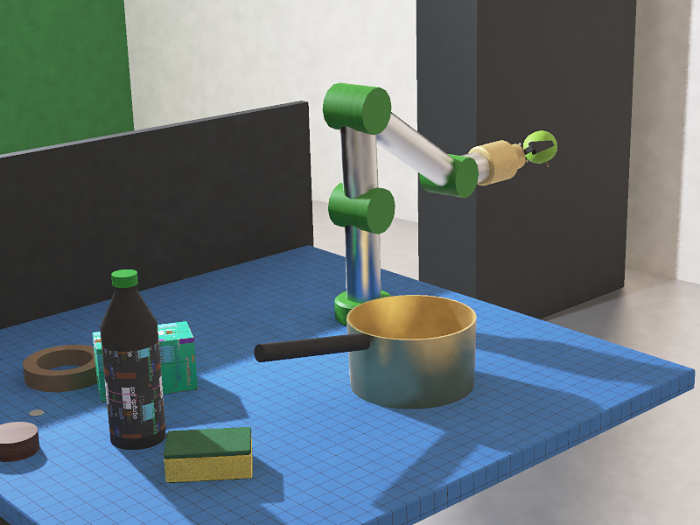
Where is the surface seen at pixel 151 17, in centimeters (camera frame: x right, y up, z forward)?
(-86.8, 107.1, 548.9)

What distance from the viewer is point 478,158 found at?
83.06 inches

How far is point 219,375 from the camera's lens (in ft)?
5.618

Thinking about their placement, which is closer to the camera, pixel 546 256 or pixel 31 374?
pixel 31 374

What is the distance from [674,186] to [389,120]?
2.303 meters

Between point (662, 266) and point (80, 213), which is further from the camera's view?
point (662, 266)

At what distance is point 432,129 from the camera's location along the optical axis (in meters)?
3.463

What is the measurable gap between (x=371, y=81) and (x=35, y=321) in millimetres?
2923

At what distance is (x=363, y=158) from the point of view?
1.805m

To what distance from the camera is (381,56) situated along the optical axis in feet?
15.210

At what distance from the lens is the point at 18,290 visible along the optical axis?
6.277 feet

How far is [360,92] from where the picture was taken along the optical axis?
177.3 cm

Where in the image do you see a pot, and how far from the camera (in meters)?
(399, 360), 1.572 meters

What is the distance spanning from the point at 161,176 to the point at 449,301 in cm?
59.0

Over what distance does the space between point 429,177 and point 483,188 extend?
139.5cm

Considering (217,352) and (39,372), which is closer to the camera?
(39,372)

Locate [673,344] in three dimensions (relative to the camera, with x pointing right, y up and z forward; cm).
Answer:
(89.8, -22.7, 348.1)

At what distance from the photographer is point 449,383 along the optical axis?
62.76 inches
